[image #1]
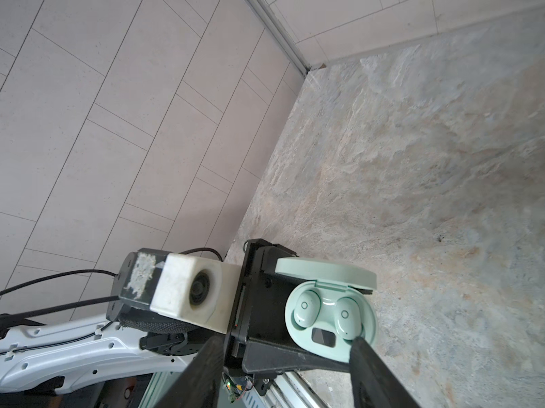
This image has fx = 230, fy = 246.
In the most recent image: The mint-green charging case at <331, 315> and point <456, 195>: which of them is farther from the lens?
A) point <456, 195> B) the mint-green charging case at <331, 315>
A
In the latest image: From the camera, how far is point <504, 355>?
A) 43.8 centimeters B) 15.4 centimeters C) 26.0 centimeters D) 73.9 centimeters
C
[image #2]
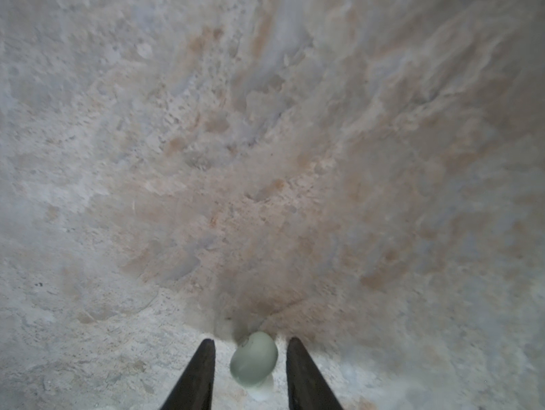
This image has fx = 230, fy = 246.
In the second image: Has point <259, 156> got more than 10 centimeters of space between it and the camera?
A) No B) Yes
A
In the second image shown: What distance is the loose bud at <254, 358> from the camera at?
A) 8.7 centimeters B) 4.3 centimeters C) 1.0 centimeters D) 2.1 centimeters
A
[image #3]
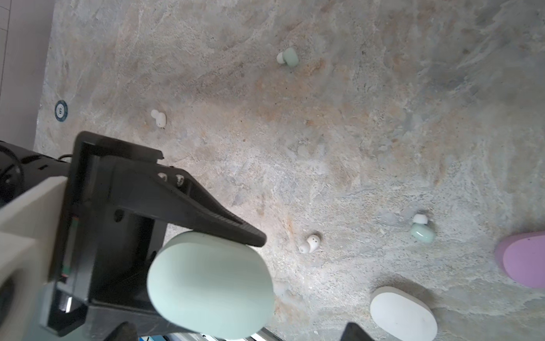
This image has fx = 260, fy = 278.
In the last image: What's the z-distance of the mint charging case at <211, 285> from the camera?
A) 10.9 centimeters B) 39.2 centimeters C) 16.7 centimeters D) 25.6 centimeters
A
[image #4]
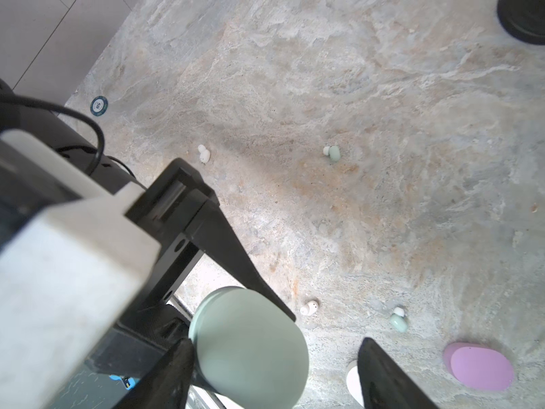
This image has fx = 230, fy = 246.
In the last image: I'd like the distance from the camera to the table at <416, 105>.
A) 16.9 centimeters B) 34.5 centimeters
B
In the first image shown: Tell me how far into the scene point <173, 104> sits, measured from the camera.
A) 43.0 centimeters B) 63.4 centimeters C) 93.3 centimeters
B
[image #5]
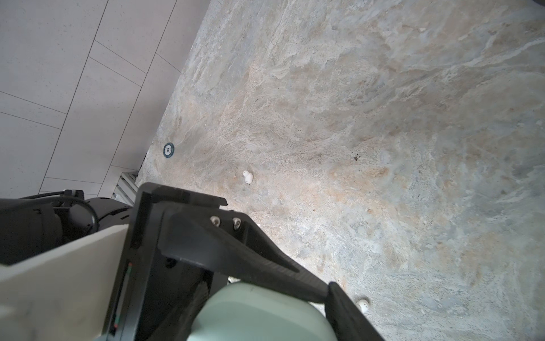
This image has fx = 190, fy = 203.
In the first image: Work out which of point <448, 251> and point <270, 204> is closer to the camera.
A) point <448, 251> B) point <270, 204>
A
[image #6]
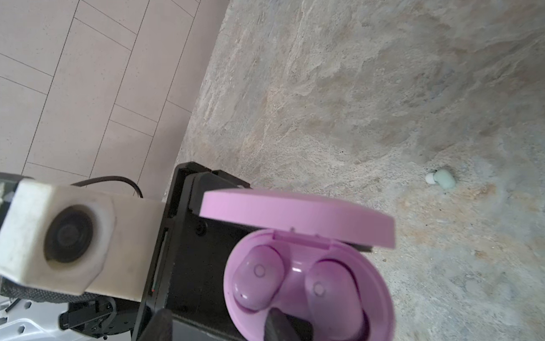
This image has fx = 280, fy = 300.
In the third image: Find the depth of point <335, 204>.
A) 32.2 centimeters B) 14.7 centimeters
A
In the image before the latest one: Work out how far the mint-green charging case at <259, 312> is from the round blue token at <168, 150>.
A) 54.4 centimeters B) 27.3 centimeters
A
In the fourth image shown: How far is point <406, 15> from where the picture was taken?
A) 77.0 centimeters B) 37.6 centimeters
B
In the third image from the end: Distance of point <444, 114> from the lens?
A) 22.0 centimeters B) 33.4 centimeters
B
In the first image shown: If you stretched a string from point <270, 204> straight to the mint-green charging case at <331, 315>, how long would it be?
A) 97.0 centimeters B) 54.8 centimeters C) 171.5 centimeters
B
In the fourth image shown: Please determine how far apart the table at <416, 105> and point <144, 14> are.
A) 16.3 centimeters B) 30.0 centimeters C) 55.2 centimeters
C
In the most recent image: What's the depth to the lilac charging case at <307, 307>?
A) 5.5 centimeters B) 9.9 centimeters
B
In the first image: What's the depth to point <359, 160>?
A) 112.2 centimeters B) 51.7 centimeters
B
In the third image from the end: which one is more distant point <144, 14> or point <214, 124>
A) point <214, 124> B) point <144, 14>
B
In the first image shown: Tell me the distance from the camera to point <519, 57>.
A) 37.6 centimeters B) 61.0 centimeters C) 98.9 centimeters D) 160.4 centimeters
A
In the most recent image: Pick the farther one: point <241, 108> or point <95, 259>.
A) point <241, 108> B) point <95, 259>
A
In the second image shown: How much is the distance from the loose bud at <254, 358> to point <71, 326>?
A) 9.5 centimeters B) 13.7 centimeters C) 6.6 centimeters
A
